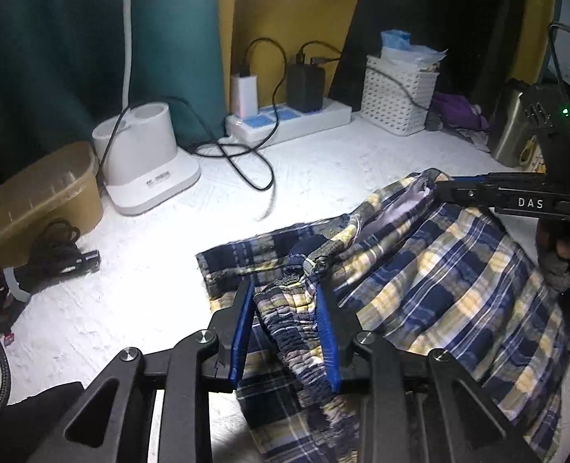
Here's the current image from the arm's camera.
1. How far is the pants at (x=431, y=278) from where the picture was taken? Measure in centimeters.
14.7
2. From where this photo was taken, how far away is the white textured table at (x=131, y=307)? Measure in centimeters.
15.2
3. What distance separates the white power strip at (x=287, y=122) from the camera? Measure in centimeters.
30.9
4. What depth does the camera see the white woven basket at (x=399, y=93) at? Measure in centimeters.
31.4
5. Can you tell how far the spot at pixel (x=431, y=358) is from the camera? Measure in centimeters.
6.6
6. depth from camera for the spot at pixel (x=107, y=104)
Measure in centimeters.
20.0
7. What distance separates the spot at pixel (x=308, y=349) from the camera? Measure in centimeters.
11.1
8. camera to the spot at pixel (x=333, y=177) distance pls
Measure in centimeters.
26.9
